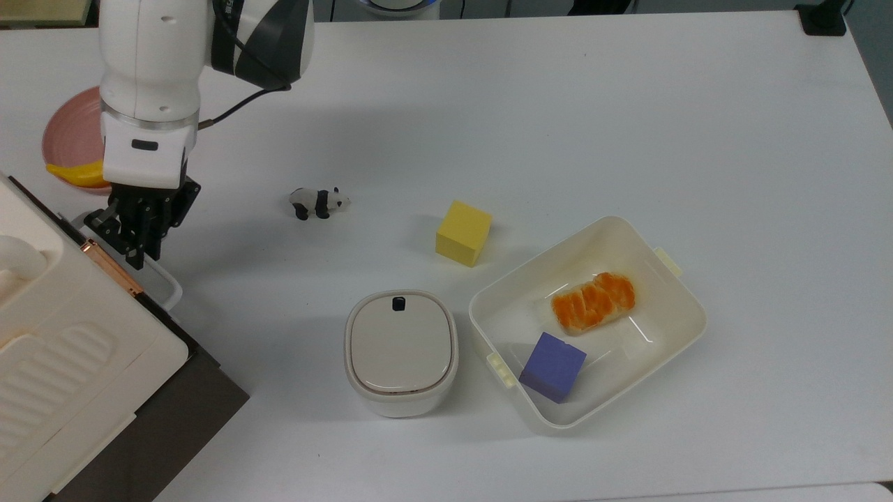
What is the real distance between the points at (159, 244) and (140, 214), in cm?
7.7
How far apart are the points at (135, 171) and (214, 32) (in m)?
0.153
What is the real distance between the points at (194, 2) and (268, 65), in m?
0.105
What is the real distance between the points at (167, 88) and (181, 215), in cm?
21.7
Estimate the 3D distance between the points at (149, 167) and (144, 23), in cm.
12.3
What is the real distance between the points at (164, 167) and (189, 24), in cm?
12.7
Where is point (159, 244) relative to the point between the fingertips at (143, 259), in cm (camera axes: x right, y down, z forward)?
2.3, -1.7, -0.9
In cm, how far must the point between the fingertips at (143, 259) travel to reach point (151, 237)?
3.2
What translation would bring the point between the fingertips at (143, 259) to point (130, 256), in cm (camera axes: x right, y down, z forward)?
0.1, -0.4, -3.2
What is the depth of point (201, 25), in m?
0.531
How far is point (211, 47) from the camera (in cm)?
59.9
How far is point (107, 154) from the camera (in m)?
0.545
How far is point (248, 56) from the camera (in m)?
0.603
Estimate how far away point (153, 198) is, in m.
0.632
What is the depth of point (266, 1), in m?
0.595
